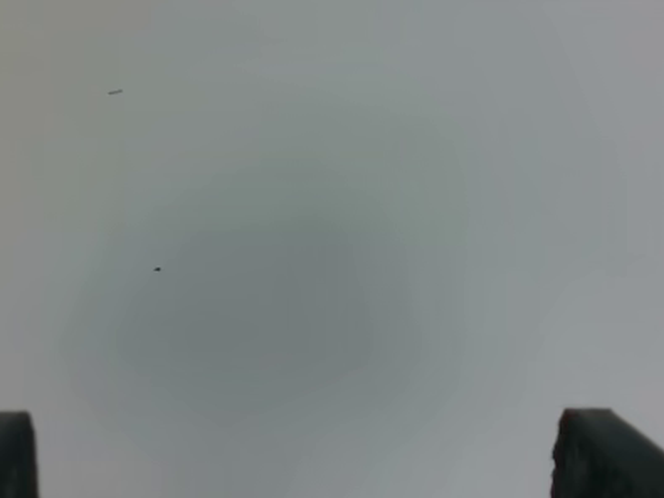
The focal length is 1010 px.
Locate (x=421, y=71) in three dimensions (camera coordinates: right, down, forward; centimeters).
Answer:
(4.7, -9.4, 54.2)

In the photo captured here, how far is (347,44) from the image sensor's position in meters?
0.555

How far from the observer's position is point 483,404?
415 millimetres

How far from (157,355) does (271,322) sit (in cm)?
5.1

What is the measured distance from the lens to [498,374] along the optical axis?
42.4 centimetres

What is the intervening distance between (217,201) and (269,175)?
3.0 centimetres

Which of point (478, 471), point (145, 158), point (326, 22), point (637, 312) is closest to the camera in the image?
point (478, 471)

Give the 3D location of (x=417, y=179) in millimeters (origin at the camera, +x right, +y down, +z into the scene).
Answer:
(41, -34, 492)

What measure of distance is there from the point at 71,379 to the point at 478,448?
0.546 ft

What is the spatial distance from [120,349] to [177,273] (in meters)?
0.046

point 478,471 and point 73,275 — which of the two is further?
point 73,275

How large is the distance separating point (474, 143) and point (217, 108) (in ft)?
0.432

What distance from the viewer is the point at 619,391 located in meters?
0.421

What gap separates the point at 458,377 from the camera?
42.3 centimetres

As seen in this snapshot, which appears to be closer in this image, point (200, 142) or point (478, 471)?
point (478, 471)

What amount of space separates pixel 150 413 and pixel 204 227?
0.099 metres

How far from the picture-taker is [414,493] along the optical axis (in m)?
0.390

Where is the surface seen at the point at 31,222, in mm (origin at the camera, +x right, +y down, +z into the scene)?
(-141, -12, 467)

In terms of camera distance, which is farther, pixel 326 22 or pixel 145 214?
pixel 326 22

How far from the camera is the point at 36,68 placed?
0.536 m

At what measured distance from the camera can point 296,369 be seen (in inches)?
16.62

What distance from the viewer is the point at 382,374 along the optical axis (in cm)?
42.2

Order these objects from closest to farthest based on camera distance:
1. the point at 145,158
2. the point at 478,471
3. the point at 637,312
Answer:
the point at 478,471 → the point at 637,312 → the point at 145,158
